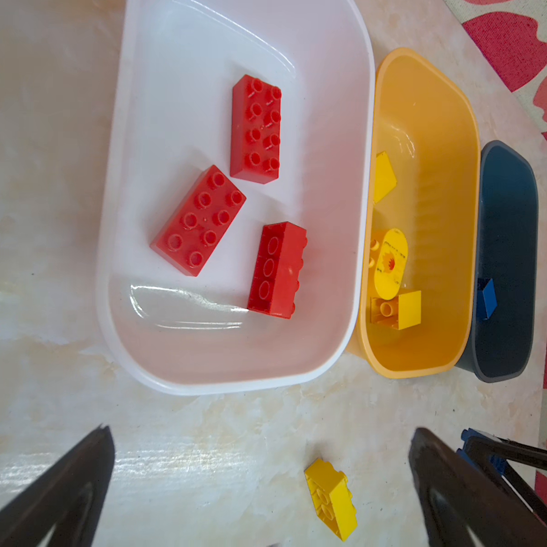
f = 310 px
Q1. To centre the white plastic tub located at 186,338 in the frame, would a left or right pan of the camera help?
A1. Left.

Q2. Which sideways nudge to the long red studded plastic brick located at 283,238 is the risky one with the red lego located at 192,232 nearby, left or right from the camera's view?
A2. Left.

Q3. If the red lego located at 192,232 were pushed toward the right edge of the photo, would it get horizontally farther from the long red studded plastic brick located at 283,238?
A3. No.

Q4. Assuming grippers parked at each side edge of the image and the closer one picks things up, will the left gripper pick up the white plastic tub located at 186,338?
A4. Yes.

